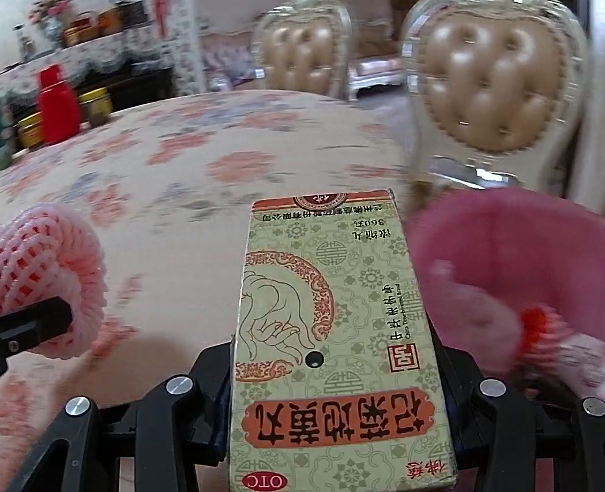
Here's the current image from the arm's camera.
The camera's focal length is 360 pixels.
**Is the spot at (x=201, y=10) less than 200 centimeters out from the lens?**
no

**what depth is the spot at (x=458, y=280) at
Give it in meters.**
0.284 meters

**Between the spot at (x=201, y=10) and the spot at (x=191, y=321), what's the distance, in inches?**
147.4 inches

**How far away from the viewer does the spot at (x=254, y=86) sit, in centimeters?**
285.8 centimeters

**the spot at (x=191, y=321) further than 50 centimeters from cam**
no

